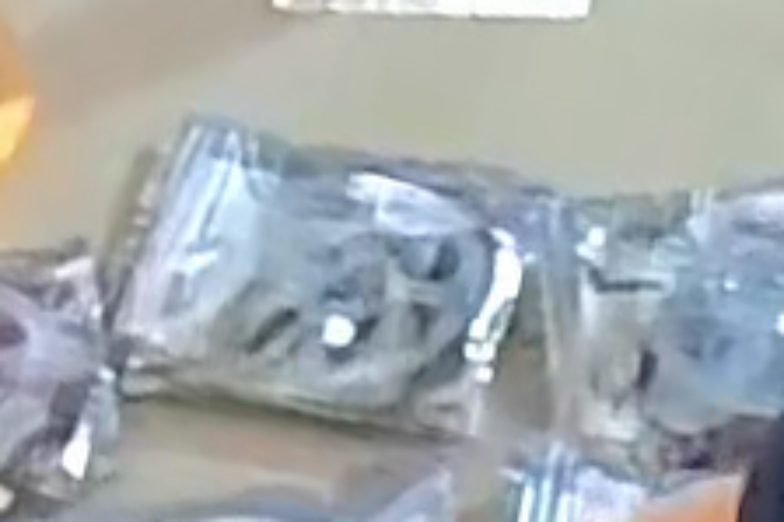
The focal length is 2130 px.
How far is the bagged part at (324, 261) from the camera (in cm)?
73.9
